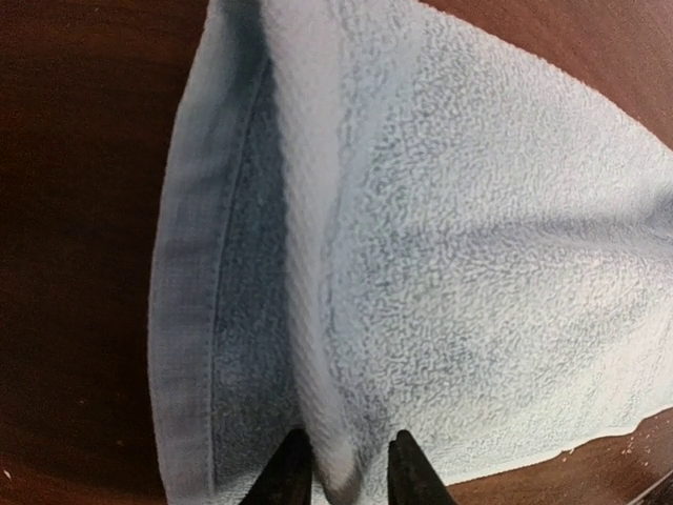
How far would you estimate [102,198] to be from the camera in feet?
0.23

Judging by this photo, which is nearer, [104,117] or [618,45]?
[104,117]

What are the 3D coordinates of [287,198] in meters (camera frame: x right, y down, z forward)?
(-0.014, -0.015, 0.082)

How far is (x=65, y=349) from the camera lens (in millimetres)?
71

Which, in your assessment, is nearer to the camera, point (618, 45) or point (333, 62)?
point (333, 62)

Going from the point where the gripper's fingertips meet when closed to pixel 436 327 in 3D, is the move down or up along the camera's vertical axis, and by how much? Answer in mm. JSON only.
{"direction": "up", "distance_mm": 34}

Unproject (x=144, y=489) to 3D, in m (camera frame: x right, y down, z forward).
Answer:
(-0.063, 0.071, 0.083)

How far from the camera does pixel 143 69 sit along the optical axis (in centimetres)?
6.7

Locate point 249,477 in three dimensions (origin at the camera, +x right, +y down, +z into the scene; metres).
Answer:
(-0.029, 0.065, 0.092)

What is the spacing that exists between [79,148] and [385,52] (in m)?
0.08

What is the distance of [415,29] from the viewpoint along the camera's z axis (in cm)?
7.9

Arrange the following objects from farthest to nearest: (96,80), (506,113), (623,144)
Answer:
(623,144)
(506,113)
(96,80)

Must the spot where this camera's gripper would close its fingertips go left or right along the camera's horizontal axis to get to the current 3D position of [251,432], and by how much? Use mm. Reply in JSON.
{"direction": "left", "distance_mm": 27}

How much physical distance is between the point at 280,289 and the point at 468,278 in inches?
2.07

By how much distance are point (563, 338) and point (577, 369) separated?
0.071 feet

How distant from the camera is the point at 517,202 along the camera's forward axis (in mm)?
103

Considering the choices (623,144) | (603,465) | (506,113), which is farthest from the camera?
(603,465)

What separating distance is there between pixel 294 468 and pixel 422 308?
0.177 ft

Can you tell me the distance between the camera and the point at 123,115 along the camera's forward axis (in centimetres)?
6.8

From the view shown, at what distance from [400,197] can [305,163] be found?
0.087ft

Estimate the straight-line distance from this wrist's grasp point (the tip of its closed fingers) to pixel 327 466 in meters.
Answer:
0.01

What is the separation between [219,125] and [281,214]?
2.6 centimetres

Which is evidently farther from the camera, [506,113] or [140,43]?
[506,113]

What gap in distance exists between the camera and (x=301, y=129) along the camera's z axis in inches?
3.01

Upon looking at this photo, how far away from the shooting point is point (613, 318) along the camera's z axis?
115 mm

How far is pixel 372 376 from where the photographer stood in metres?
0.10

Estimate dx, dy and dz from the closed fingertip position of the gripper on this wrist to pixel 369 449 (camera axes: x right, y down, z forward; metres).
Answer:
(0.006, 0.005, 0.007)
